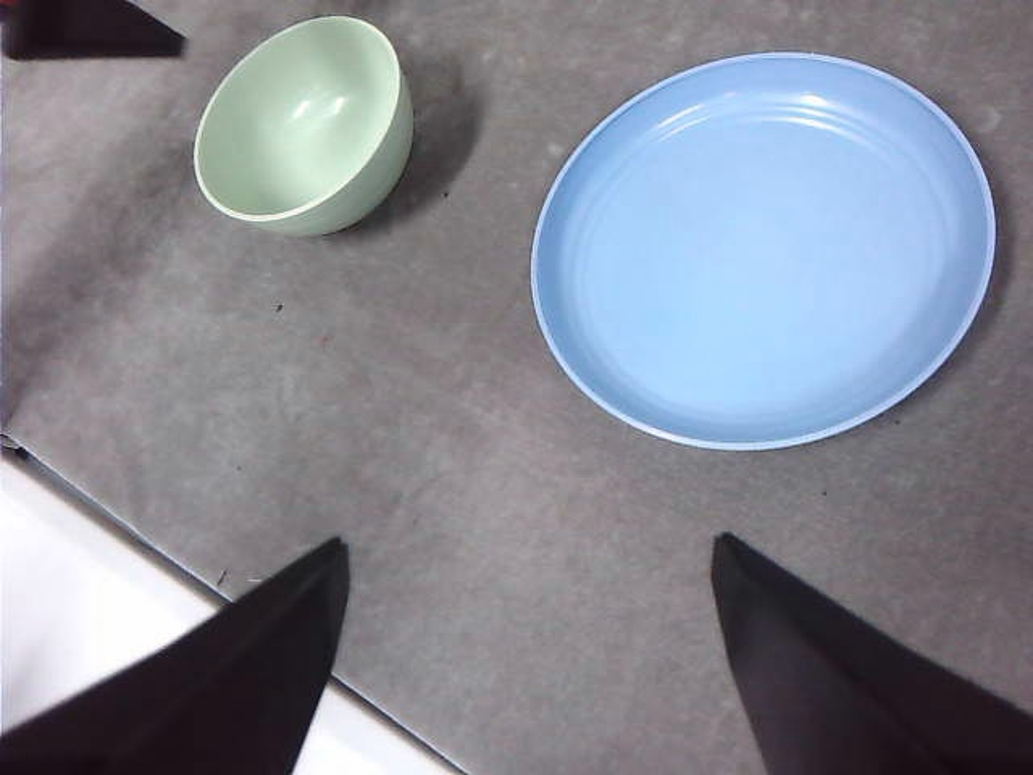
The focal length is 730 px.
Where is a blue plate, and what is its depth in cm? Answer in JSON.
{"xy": [762, 262], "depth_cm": 34.7}
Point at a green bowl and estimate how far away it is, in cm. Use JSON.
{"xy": [302, 144], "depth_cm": 47.3}
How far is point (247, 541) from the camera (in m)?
0.395
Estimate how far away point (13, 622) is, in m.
0.430
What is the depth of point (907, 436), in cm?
30.6
